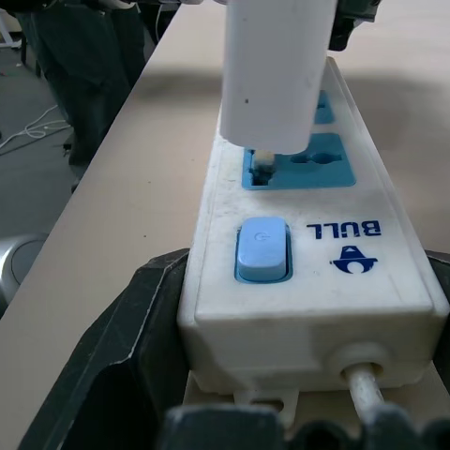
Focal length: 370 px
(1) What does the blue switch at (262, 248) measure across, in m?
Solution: 0.011 m.
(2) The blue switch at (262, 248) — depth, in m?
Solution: 0.078 m.
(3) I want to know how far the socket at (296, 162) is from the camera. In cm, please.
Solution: 11.0 cm.
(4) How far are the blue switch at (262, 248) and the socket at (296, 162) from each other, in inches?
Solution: 1.6 in.
